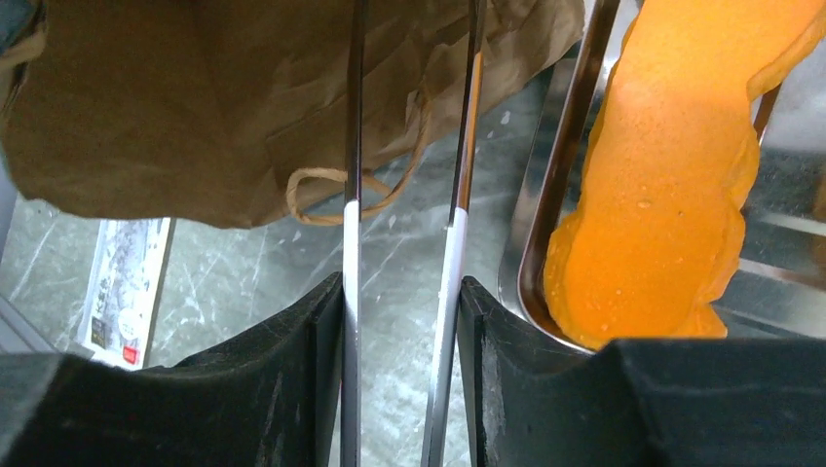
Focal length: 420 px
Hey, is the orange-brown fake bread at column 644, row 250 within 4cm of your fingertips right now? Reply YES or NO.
NO

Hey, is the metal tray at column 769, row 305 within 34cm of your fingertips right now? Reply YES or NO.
YES

